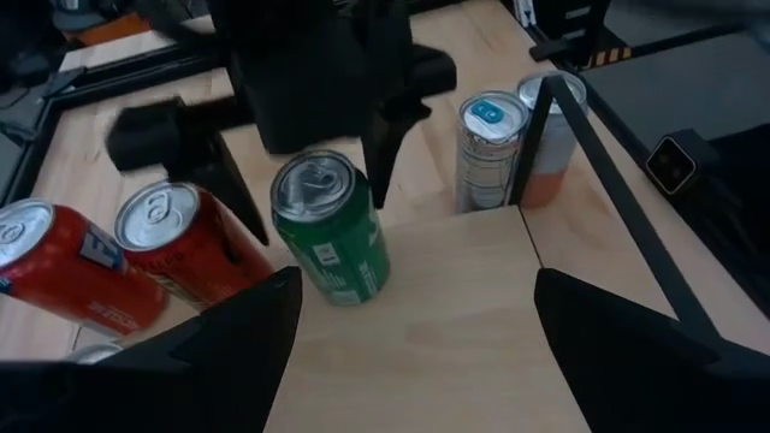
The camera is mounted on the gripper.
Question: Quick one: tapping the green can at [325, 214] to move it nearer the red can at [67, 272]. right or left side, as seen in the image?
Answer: right

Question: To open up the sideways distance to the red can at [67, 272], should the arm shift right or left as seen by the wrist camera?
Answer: right

